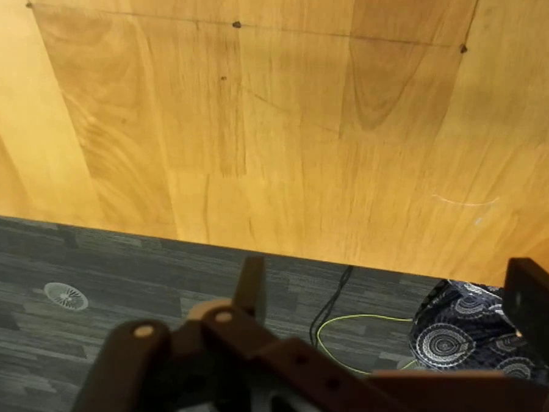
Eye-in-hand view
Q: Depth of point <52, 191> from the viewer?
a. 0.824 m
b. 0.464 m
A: b
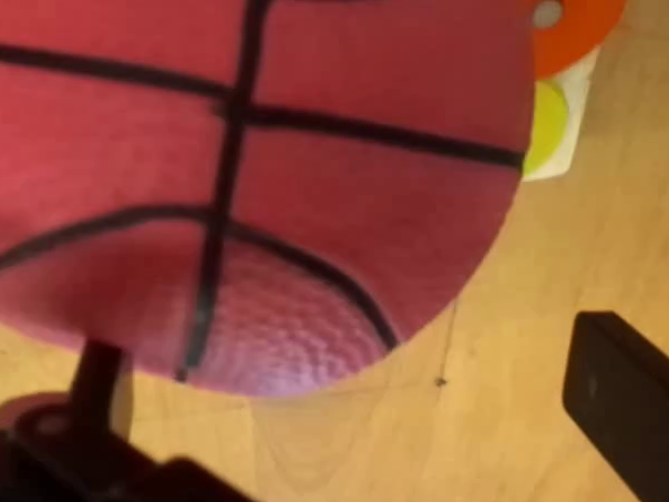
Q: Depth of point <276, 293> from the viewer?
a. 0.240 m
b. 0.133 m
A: b
